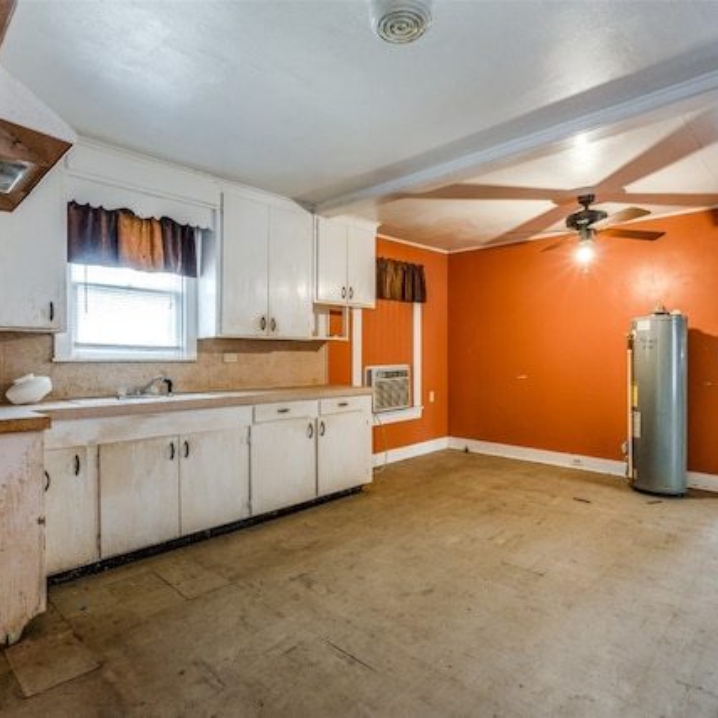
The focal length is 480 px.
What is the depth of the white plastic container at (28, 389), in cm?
272.5
